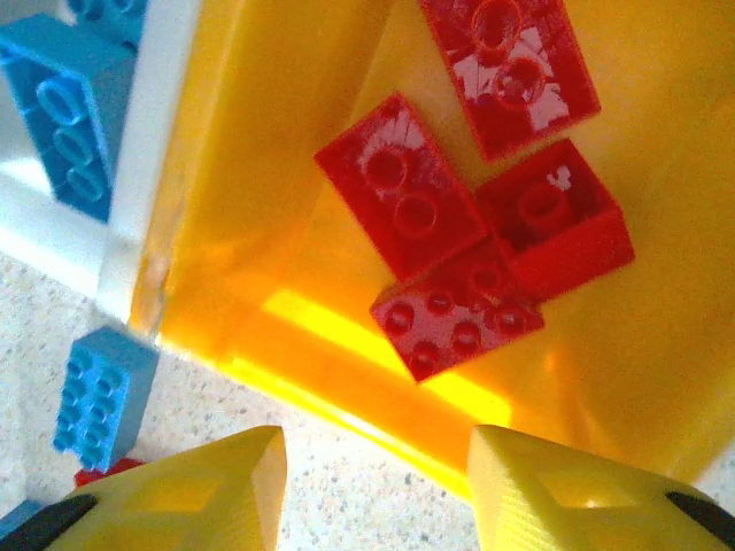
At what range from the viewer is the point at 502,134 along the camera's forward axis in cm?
12.0

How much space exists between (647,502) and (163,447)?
22.8 cm

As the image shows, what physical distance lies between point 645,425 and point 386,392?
7.8 centimetres

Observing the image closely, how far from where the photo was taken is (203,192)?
3.64 inches

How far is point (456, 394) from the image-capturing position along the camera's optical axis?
0.529 feet

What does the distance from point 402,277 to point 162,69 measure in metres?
0.083

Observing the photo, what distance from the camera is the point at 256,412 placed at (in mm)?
206

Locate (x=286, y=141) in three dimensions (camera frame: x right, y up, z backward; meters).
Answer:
(-0.021, 0.036, -0.115)

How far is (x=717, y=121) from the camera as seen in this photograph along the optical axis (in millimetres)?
122

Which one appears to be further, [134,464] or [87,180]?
[134,464]

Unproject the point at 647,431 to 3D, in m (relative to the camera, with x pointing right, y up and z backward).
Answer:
(0.057, -0.031, -0.092)

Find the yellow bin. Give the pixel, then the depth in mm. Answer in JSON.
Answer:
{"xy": [265, 230], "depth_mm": 131}

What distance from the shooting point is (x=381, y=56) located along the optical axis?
0.469ft

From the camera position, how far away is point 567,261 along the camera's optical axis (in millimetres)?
127

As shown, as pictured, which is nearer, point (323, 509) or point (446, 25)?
point (446, 25)

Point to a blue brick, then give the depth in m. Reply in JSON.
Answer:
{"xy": [105, 396], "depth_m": 0.196}

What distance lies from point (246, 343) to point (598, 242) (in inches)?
4.32

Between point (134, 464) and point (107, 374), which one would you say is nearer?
point (107, 374)

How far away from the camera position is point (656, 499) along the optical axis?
0.060m
